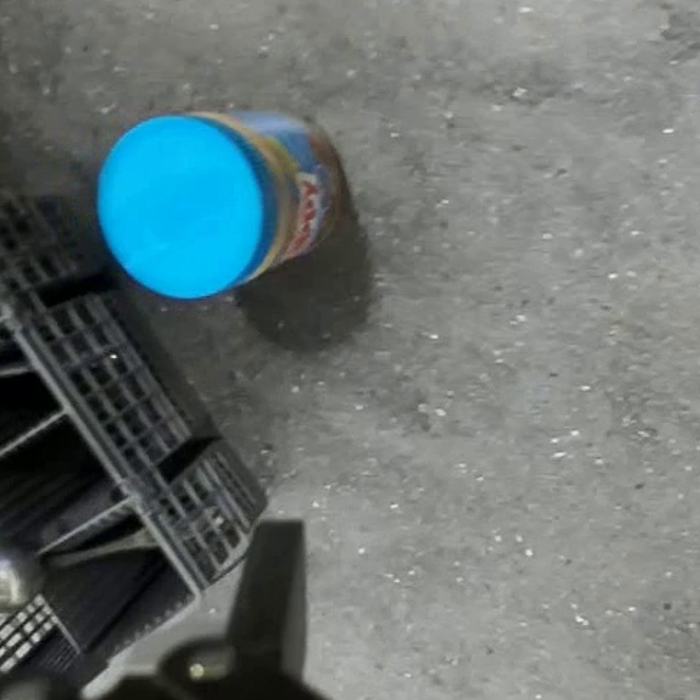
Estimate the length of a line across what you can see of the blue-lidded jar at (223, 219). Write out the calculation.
Physical span ≈ 7.0 cm
Edges: (213, 112), (231, 291)
Apparent span = √((231 − 213)² + (291 − 112)²) = 180 px
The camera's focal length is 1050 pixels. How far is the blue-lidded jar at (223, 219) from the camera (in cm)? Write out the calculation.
Distance from the camera = focal length × physical span / apparent span = 1050 × 7.0 / 180 = 40.8 cm
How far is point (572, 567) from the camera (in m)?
0.58
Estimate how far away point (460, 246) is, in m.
0.54
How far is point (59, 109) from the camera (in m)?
0.56
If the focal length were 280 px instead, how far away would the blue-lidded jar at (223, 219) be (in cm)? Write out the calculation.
Distance from the camera = focal length × physical span / apparent span = 280 × 7.0 / 180 = 10.9 cm
